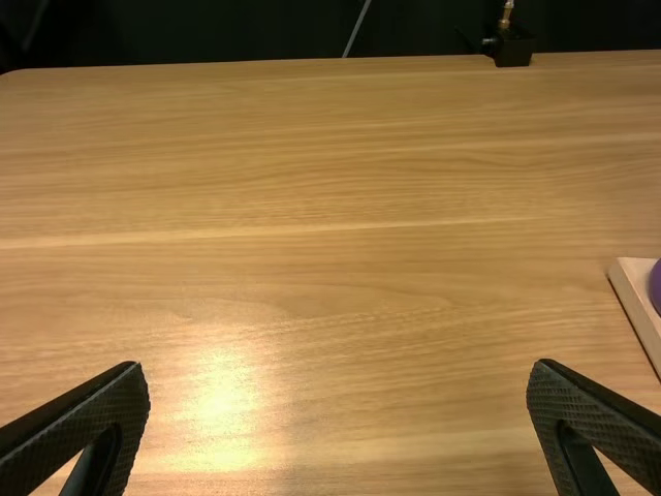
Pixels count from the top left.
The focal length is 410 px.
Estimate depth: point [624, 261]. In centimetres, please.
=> around 25.7 cm
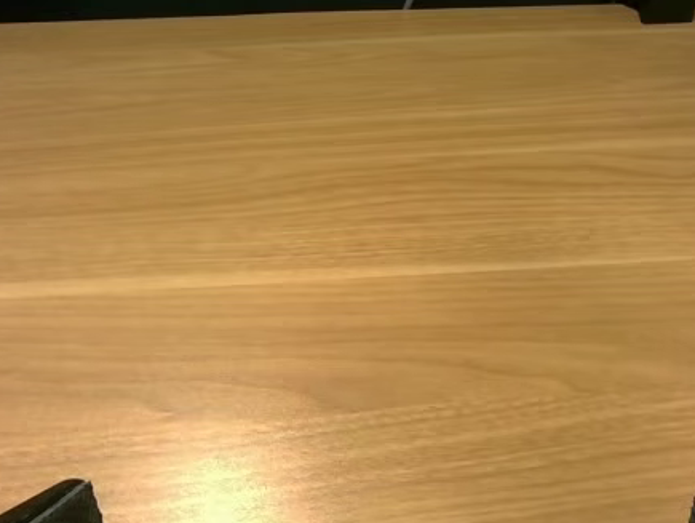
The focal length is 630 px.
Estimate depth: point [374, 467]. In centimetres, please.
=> around 22.8 cm
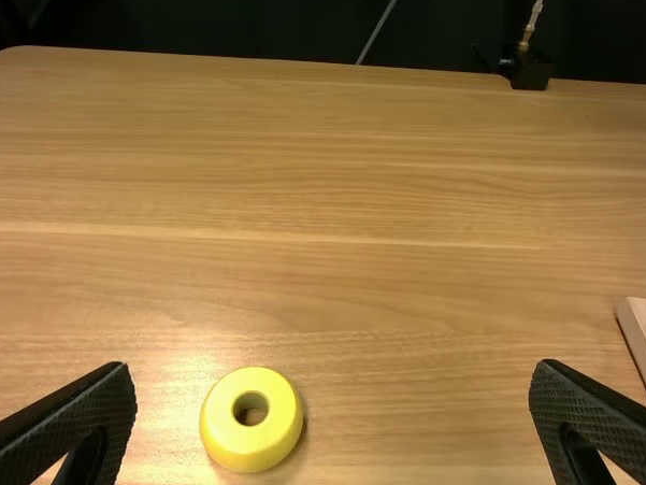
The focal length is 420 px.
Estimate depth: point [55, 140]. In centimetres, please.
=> around 38.9 cm
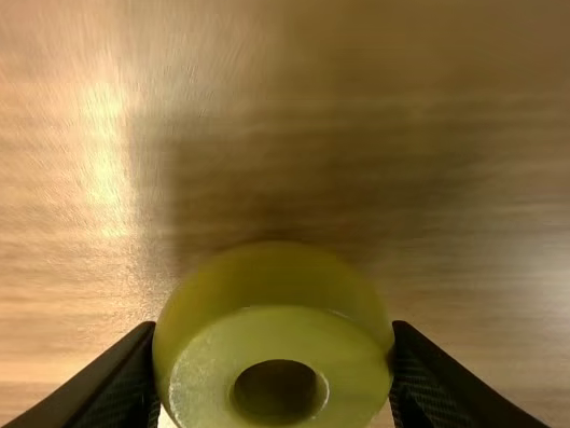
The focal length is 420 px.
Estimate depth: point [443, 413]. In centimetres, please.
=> around 7.1 cm
